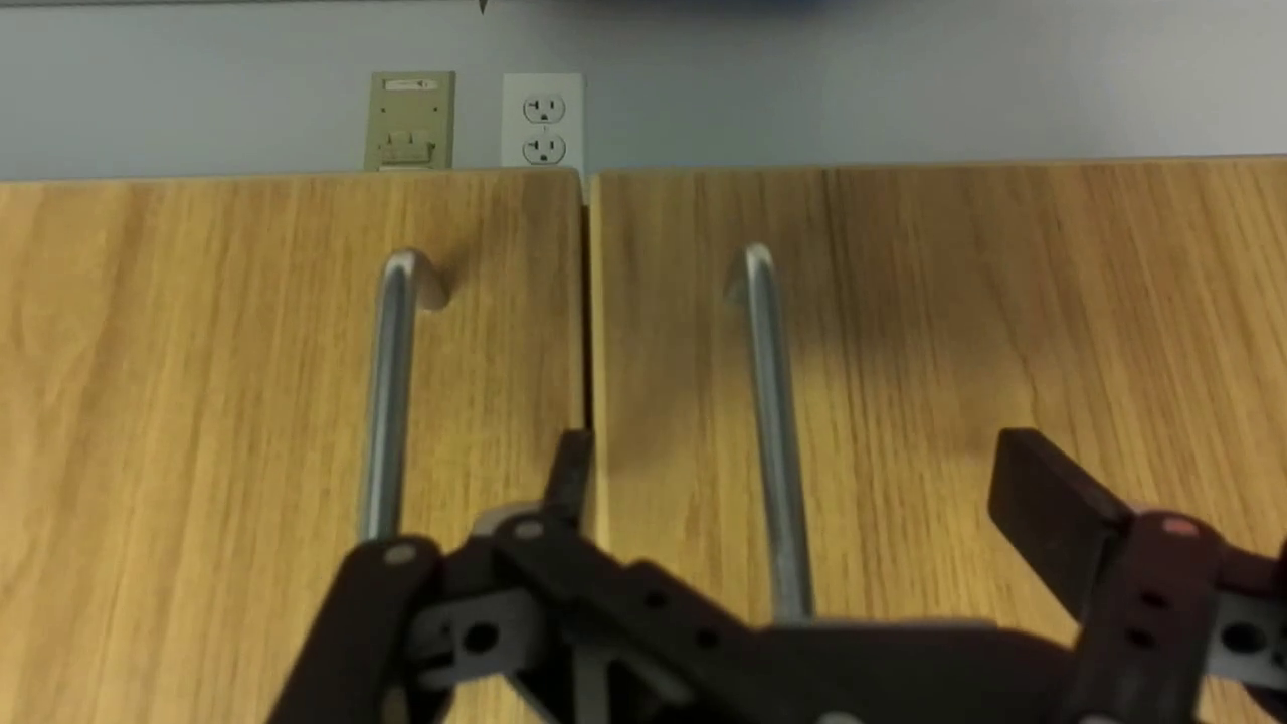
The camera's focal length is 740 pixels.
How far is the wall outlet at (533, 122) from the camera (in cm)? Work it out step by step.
True size ≈ 6.8 cm
Endpoints: (502, 122), (583, 124)
Size in pixels = sqrt((583 - 502)^2 + (124 - 122)^2) = 81 px
Distance from the camera = focal length * true size / size in pixels = 740 * 6.8 / 81 = 62.1 cm
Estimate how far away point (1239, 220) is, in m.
0.20
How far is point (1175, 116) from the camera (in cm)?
63.5
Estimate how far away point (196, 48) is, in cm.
63.0
